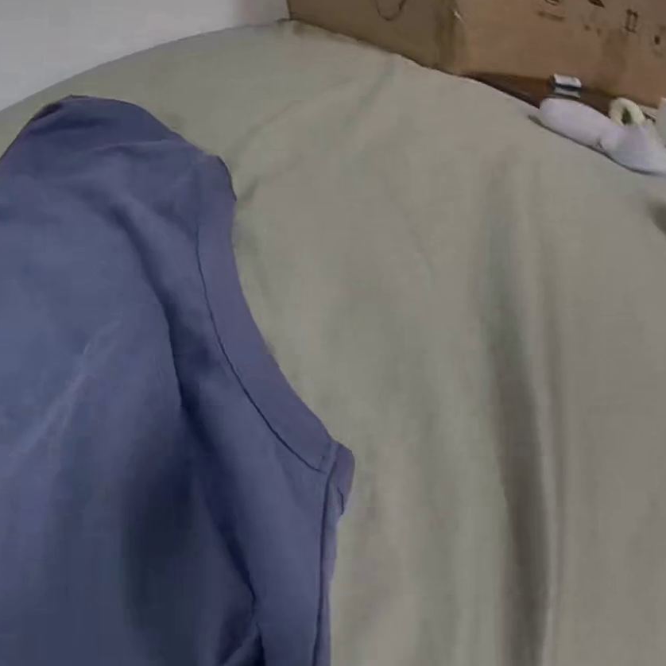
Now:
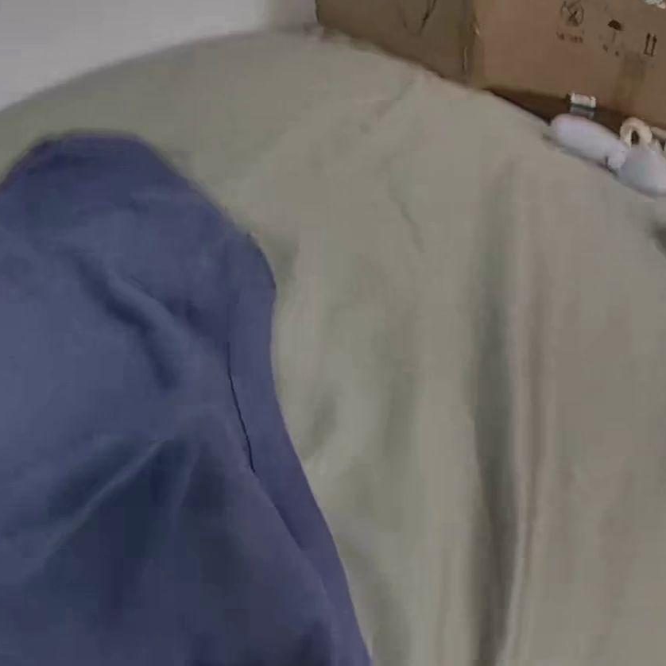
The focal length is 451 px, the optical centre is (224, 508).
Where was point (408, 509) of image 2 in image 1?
[428, 535]
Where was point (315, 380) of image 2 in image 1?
[318, 394]
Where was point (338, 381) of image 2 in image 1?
[343, 395]
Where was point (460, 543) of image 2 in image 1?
[486, 568]
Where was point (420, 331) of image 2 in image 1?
[428, 332]
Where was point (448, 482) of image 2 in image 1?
[470, 501]
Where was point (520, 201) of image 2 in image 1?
[518, 186]
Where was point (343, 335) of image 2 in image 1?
[345, 342]
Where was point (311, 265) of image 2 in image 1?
[305, 266]
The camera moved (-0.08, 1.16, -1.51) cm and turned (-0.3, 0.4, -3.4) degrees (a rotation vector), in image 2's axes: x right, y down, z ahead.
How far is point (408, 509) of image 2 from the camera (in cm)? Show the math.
In image 1: (428, 535)
Lens distortion: too large to triangulate
Depth ≈ 15.5 cm
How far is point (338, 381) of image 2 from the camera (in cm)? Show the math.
In image 1: (343, 395)
Lens distortion: small
With the camera's turn undone = (343, 395) rotated by (0.3, -0.4, 3.4) degrees = (346, 400)
Shift in y = 400 − 381 = 19 px
Pixels from centre = 400 − 508 = -108 px
Depth = (focal length × move down − pixels from centre × move ahead) / shift = (451 × 1.16 − (-108) × (-1.51)) / 19 = (523.16 − 163.08) / 19 = 360.08 / 19 = 19.0 cm
